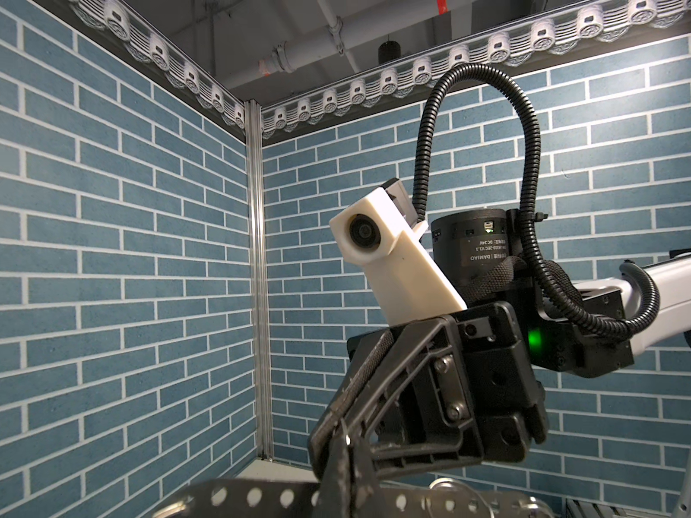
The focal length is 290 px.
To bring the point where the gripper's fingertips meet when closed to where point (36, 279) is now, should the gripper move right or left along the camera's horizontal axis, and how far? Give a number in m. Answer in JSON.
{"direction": "left", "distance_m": 0.441}

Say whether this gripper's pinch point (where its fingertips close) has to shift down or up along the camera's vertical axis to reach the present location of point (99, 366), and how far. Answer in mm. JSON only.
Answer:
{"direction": "down", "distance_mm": 110}

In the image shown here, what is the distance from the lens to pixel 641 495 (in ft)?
1.689

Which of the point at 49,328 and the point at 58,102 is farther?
the point at 58,102

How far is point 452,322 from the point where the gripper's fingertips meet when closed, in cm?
8.0

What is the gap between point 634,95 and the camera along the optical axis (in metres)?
0.564

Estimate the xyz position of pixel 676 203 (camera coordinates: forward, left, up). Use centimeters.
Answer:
(53.0, -59.5, 9.1)

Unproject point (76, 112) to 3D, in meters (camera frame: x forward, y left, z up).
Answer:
(0.485, 0.429, 0.216)

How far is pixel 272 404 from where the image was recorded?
825 mm

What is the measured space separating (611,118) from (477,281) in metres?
0.623

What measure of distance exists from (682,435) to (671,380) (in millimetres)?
93

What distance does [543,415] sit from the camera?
128 millimetres

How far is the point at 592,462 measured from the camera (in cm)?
54.6

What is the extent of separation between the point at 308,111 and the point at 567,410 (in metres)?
0.901

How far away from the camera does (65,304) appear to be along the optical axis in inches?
17.41

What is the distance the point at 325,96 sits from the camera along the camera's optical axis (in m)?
0.806

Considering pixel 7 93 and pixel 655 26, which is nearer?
pixel 7 93

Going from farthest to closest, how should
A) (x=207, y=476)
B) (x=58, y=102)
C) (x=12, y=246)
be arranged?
(x=207, y=476) → (x=58, y=102) → (x=12, y=246)

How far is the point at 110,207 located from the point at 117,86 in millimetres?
206

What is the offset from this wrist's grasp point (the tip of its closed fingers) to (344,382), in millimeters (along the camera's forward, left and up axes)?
(33, 0, 8)

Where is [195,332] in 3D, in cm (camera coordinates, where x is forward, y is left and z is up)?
(65.0, 34.1, -15.9)

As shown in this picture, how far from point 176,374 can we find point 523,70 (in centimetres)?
93.6

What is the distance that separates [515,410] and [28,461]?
60.7 cm

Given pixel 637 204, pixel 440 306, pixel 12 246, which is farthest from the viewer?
pixel 637 204

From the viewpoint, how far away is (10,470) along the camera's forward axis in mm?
363

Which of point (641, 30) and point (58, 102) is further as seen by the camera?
point (641, 30)

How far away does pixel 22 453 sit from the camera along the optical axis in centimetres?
37.6
